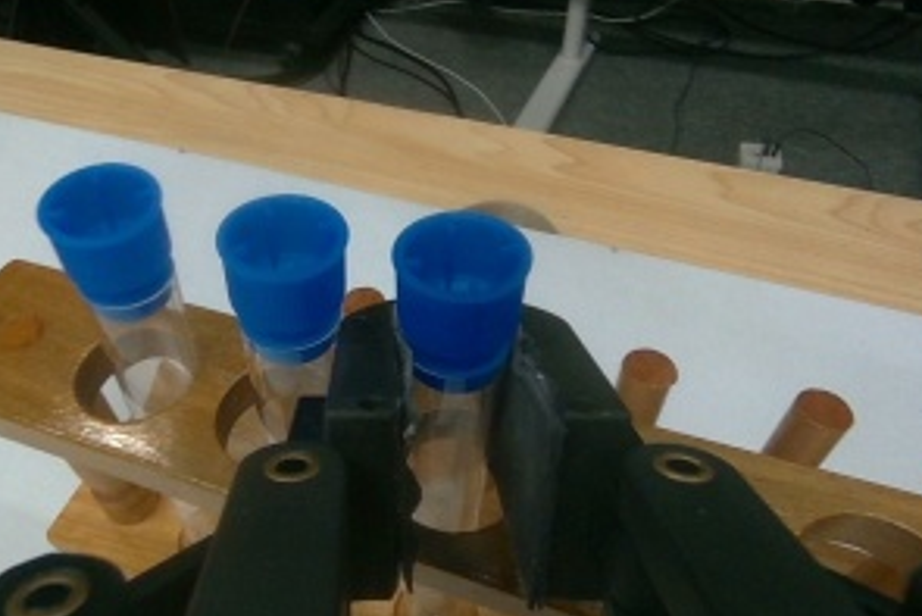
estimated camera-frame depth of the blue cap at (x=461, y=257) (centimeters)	7.6
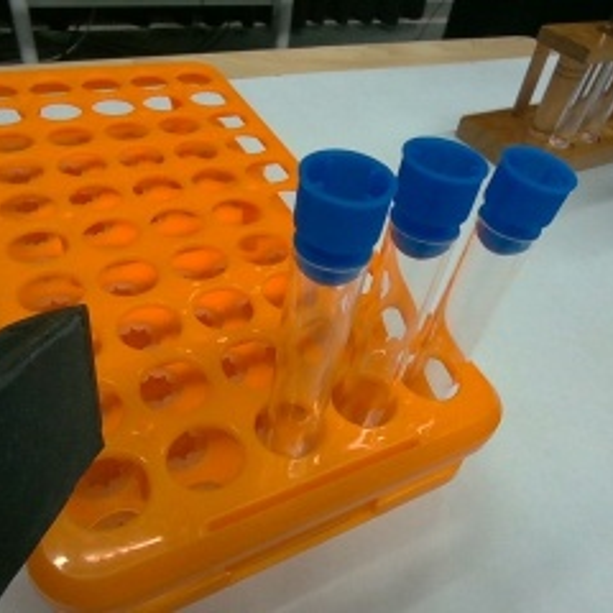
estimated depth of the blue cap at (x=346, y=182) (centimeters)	9.3
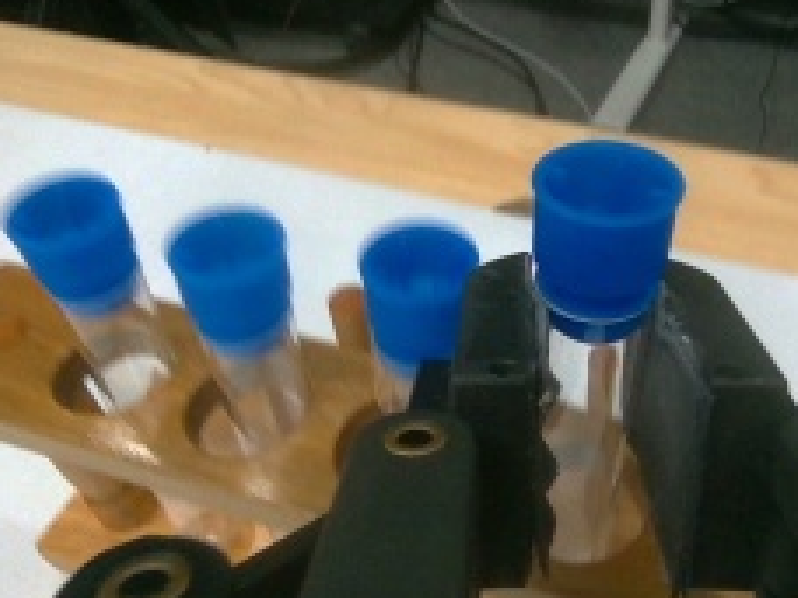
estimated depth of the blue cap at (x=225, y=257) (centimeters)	10.7
